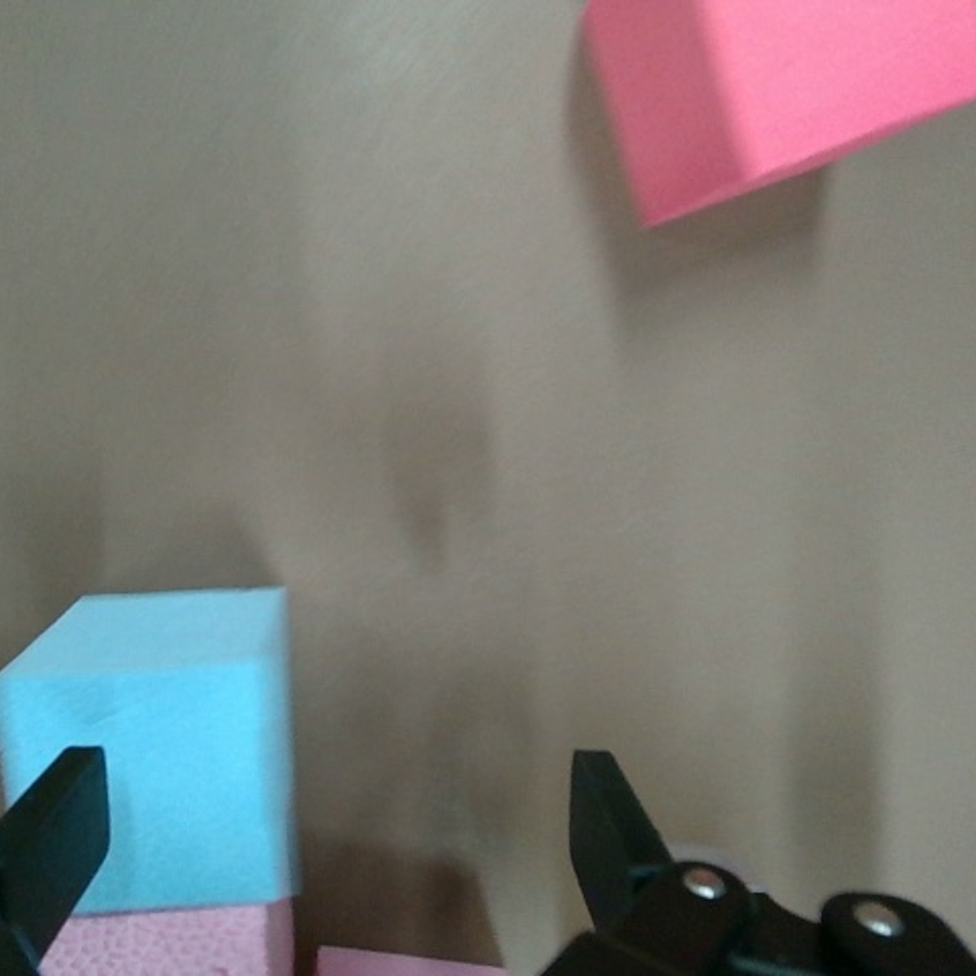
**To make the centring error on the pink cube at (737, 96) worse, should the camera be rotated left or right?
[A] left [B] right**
A

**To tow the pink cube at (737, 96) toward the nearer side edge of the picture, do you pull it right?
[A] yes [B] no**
A

